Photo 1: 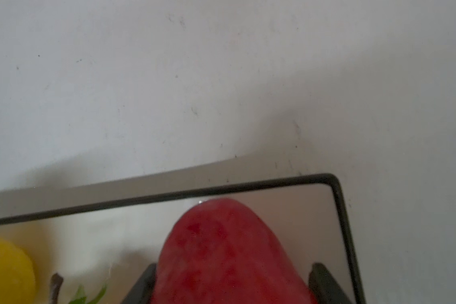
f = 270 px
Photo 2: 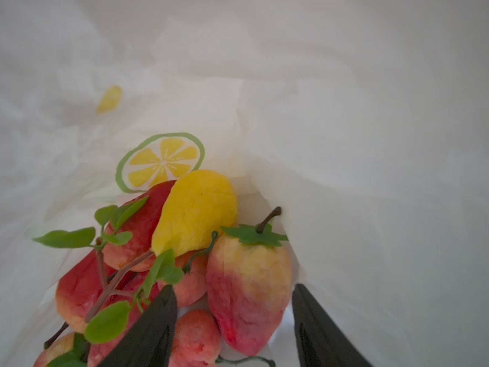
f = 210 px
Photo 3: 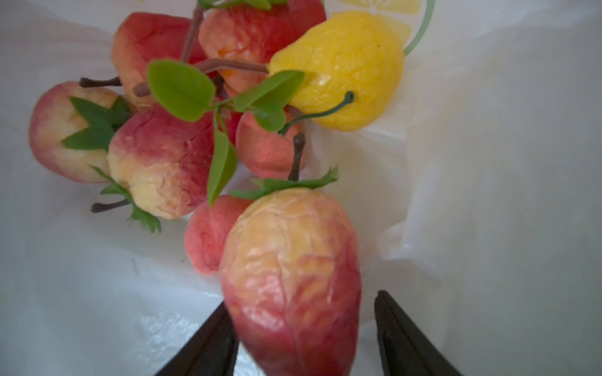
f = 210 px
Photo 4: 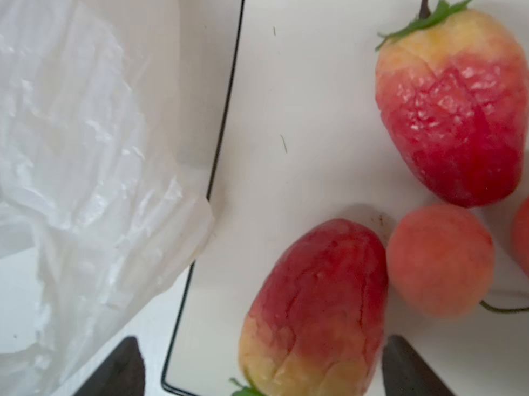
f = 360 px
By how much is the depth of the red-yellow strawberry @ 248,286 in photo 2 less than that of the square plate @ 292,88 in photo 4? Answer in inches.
3.2 inches.

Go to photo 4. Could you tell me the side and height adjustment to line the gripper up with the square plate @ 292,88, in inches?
Right 0.8 inches and up 1.1 inches.

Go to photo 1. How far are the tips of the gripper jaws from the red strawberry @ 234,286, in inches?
Around 1.1 inches.

